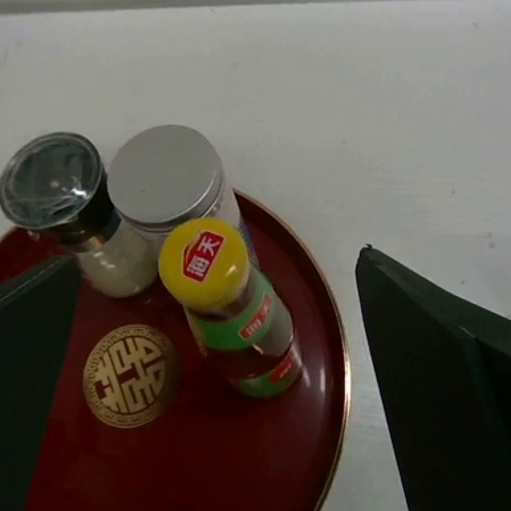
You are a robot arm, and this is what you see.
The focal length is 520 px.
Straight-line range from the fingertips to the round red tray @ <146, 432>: 9.7 in.
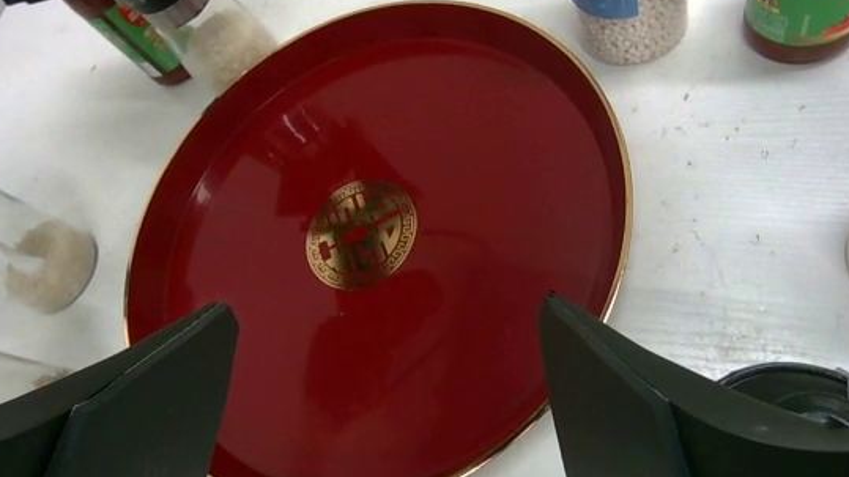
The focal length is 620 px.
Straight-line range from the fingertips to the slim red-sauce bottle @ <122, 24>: 15.0 in.
